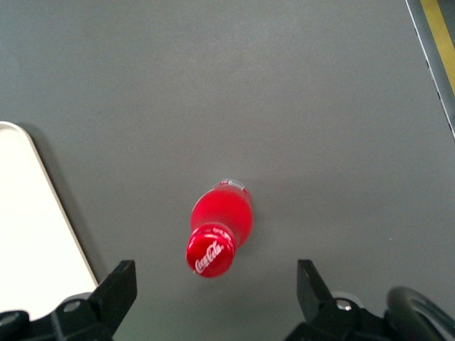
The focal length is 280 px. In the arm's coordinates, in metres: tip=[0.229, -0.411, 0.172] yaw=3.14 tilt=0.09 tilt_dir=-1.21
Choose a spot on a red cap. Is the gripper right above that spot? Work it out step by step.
Red cap: pixel (210, 249)
Spot straight below the gripper: (213, 264)
Gap right in the image ≈ -0.001 m
Gap up in the image ≈ 0.011 m
Image right, in the arm's axes = (cos(yaw), sin(yaw)) = (cos(3.14), sin(3.14)) = (-1.000, 0.002)
Image up, in the arm's axes = (-sin(yaw), cos(yaw)) = (-0.002, -1.000)
Move = gap right * image right + gap up * image up = -0.001 * (-1.000, 0.002) + 0.011 * (-0.002, -1.000) = (0.001, -0.011) m
Goal = tip + move = (0.229, -0.411) + (0.001, -0.011) = (0.230, -0.422) m
Length of the move = sqrt(0.001^2 + (-0.011)^2) = 0.011 m
Lined up (within 0.02 m)? 0.011 < 0.02, so yes
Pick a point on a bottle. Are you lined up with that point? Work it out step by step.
Bottle: pixel (222, 214)
Spot straight below the gripper: (213, 264)
Gap right in the image ≈ 0.003 m
Gap up in the image ≈ 0.022 m
Image right, in the arm's axes = (cos(yaw), sin(yaw)) = (cos(3.14), sin(3.14)) = (-1.000, 0.002)
Image up, in the arm's axes = (-sin(yaw), cos(yaw)) = (-0.002, -1.000)
Move = gap right * image right + gap up * image up = 0.003 * (-1.000, 0.002) + 0.022 * (-0.002, -1.000) = (-0.003, -0.022) m
Goal = tip + move = (0.229, -0.411) + (-0.003, -0.022) = (0.226, -0.433) m
Length of the move = sqrt((-0.003)^2 + (-0.022)^2) = 0.022 m
Lined up (within 0.02 m)? 0.022 >= 0.02, so no
